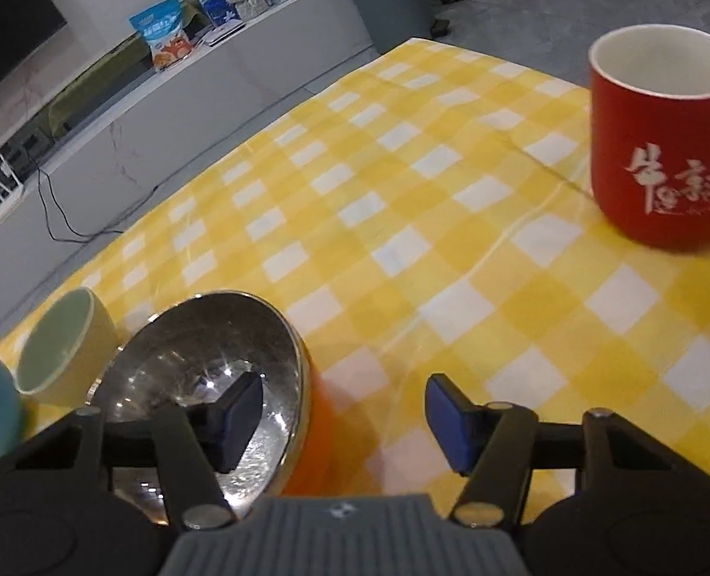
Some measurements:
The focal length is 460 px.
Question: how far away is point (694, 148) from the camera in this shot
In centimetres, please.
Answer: 14.6 centimetres.

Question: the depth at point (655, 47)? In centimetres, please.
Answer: 17.5 centimetres.

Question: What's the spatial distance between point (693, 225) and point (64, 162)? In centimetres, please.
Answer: 163.4 centimetres.

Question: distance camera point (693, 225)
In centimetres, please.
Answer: 17.2 centimetres.

